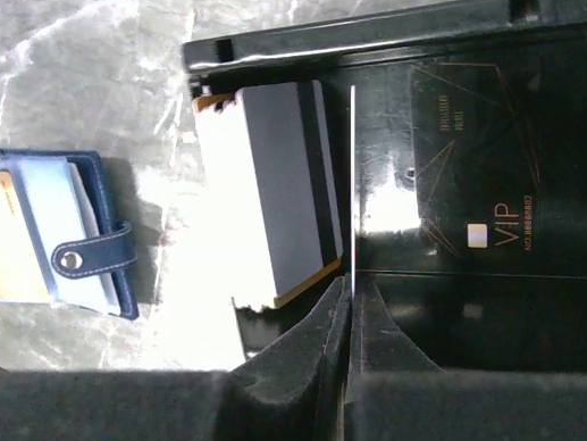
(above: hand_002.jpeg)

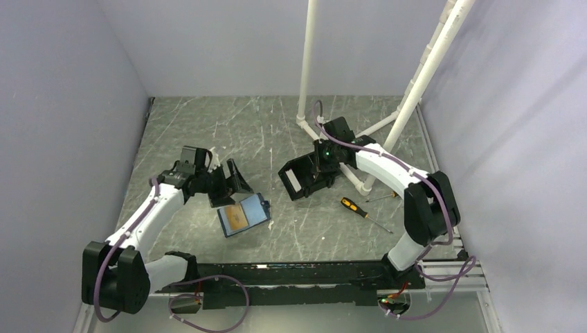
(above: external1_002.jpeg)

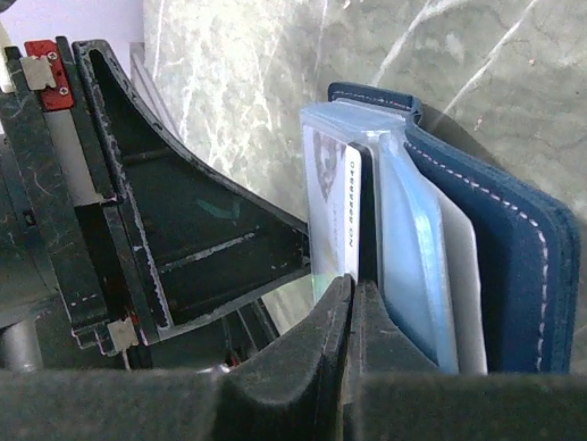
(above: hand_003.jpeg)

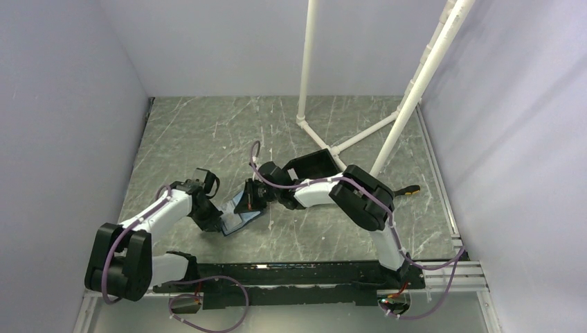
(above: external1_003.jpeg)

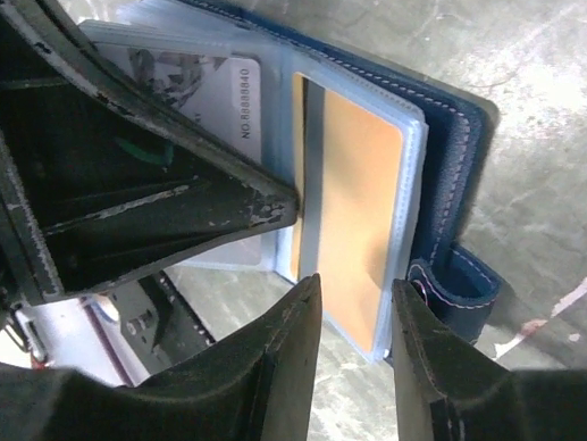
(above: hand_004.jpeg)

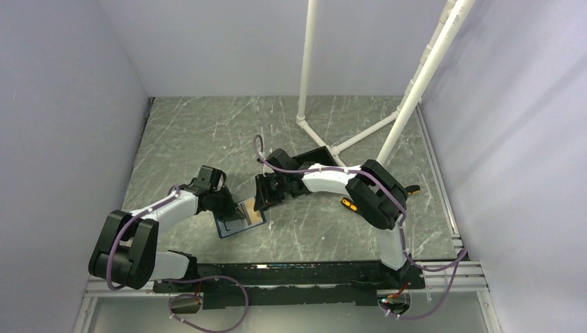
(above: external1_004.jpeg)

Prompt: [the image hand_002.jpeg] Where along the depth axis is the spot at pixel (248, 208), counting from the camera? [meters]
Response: 0.201

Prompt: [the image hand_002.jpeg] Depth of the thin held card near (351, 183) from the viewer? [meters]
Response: 0.229

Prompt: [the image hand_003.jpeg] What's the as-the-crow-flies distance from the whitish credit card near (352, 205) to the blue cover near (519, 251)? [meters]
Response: 0.050

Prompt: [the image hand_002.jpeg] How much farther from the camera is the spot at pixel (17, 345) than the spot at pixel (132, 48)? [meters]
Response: 0.142

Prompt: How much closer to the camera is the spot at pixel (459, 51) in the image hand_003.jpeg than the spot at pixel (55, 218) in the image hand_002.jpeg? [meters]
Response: 0.192

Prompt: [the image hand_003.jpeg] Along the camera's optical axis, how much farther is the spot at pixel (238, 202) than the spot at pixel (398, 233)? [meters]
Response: 0.073

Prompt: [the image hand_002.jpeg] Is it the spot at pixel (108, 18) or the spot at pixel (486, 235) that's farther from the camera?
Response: spot at pixel (108, 18)

